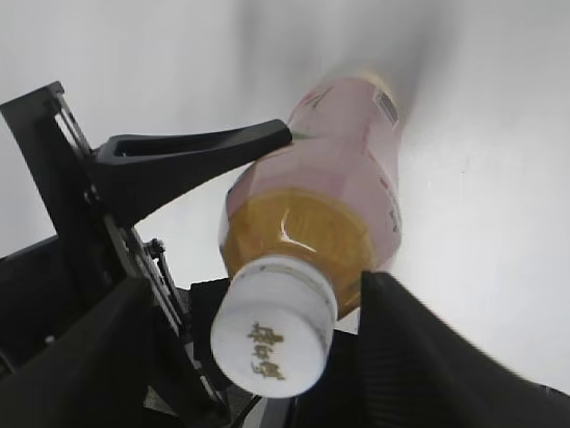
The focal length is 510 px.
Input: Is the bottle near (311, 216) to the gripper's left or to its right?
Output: Right
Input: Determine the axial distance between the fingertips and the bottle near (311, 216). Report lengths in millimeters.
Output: Roughly 45 millimeters
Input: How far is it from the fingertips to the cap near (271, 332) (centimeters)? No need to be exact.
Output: Roughly 1 centimeter
